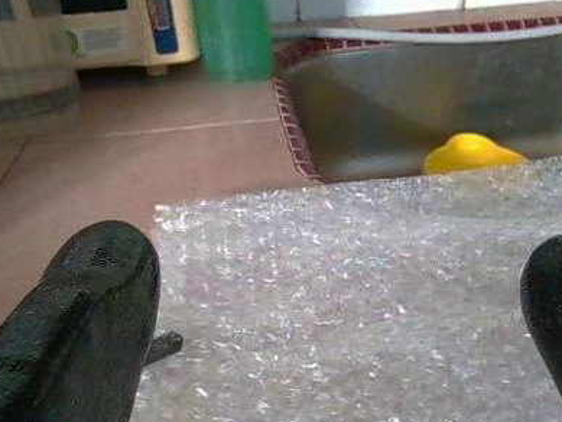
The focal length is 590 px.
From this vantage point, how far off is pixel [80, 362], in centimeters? 7.0 cm
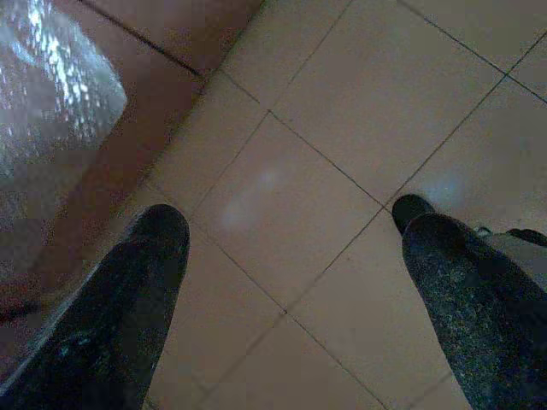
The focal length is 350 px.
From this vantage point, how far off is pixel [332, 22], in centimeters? 63.4 cm
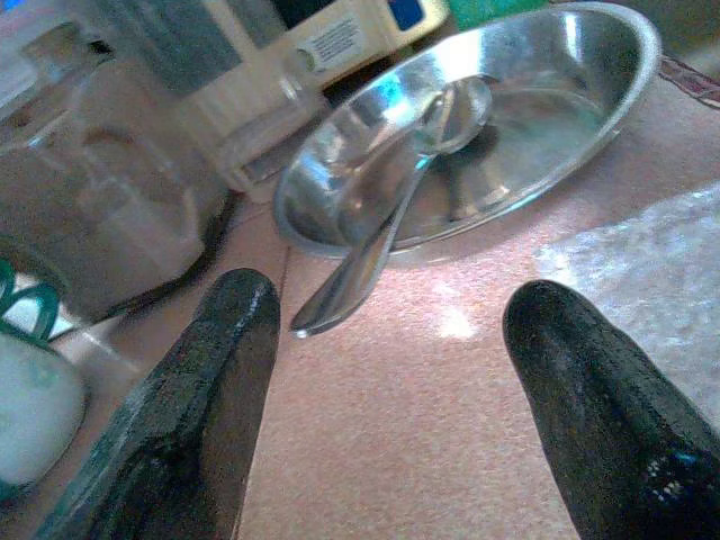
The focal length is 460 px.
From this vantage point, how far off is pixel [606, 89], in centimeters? 17.8 cm
